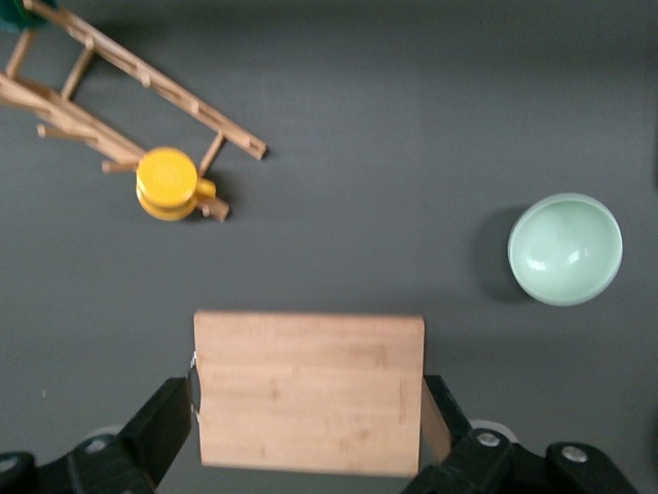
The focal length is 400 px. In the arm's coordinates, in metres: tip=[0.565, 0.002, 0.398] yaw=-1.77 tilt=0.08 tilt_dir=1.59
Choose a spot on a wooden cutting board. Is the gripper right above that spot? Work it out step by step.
Wooden cutting board: pixel (306, 391)
Going straight down, the gripper lands at: (348, 264)
Offset right in the picture ≈ -0.063 m
Offset up in the picture ≈ -0.187 m
Picture right, in the arm's axes = (cos(yaw), sin(yaw)) = (cos(-1.77), sin(-1.77)) = (-0.198, -0.980)
Picture up, in the arm's axes = (-sin(yaw), cos(yaw)) = (0.980, -0.198)
Move = offset right · picture right + offset up · picture up = -0.063 · (-0.198, -0.980) + (-0.187) · (0.980, -0.198) = (-0.171, 0.099) m
Target = tip + move = (0.565, 0.002) + (-0.171, 0.099) = (0.394, 0.101) m
Distance to move = √((-0.171)² + 0.099²) = 0.198 m
Lined up (within 0.02 m)? 0.198 ≥ 0.02, so no
